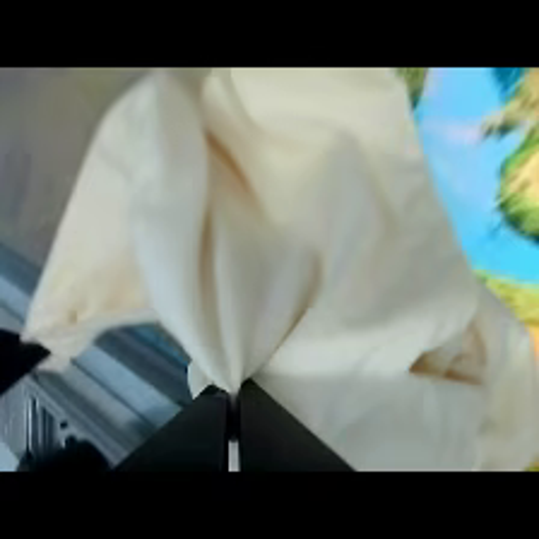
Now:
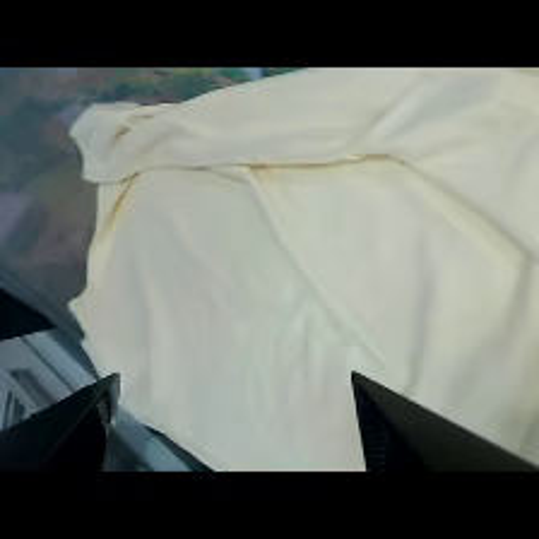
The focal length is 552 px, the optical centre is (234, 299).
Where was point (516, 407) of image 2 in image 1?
out of view
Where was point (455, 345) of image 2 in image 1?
out of view
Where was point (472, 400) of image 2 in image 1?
out of view
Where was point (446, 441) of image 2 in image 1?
on the gripper
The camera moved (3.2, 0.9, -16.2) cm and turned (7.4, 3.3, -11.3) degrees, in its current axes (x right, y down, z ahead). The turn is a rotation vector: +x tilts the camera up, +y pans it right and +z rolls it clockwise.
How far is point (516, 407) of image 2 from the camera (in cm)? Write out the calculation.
In image 1: out of view, so can't triangulate
Depth ≈ 36.1 cm
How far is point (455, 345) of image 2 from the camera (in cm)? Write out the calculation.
In image 1: out of view, so can't triangulate
Depth ≈ 38.5 cm
